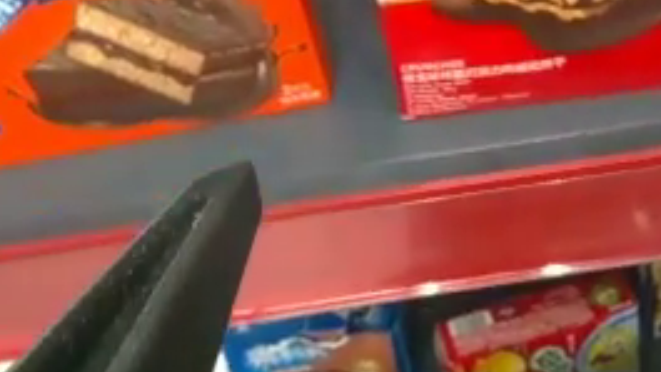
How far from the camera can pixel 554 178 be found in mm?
268

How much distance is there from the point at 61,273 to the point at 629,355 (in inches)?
16.77

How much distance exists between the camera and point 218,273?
0.382 feet

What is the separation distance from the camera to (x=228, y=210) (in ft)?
0.394

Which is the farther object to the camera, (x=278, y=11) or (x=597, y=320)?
(x=597, y=320)

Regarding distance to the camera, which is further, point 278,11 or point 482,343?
point 482,343

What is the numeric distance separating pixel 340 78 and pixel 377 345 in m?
0.310

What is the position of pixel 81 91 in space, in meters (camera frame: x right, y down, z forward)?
(-0.078, -0.030, 0.295)

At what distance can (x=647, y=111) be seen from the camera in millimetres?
270

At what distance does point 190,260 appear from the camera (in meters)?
0.108

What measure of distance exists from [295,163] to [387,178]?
3.2cm

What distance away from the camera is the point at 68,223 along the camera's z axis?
0.296m

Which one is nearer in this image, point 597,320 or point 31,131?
point 31,131

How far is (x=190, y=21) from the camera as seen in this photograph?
0.907 ft

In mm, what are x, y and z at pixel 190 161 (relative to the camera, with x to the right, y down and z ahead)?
(-45, -8, 299)

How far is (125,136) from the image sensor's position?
31.0 centimetres

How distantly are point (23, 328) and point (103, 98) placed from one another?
8.4 cm

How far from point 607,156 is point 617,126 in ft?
0.037

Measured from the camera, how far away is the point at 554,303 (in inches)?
22.30

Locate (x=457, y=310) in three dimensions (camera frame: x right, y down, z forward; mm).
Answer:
(95, 91, 599)

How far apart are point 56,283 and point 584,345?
0.391m
